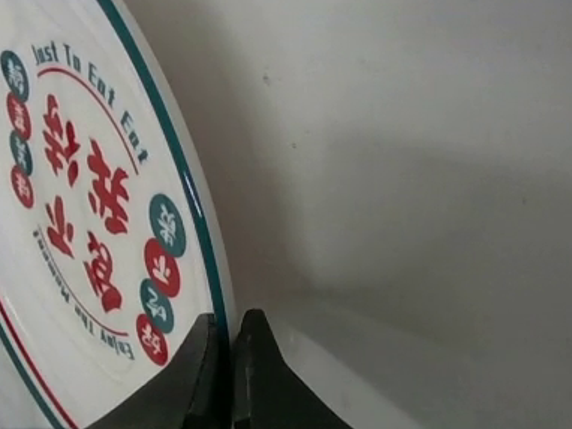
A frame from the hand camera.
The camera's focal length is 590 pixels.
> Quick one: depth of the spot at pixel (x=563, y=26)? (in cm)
8.1 centimetres, roughly.
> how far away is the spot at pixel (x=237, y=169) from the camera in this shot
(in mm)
I'd estimate 136 millimetres.
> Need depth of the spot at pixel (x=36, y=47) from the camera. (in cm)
18.7 centimetres.
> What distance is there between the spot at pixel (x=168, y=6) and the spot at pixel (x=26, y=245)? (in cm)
Straight line: 14.7 centimetres.
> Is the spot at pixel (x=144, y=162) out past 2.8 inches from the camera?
Yes
